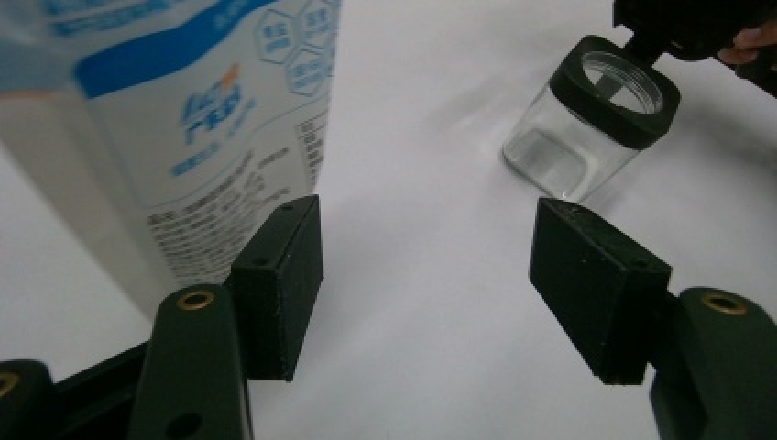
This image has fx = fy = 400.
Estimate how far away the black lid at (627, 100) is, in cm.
23.1
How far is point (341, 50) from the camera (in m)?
0.322
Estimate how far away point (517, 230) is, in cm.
26.7
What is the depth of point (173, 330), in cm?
6.3
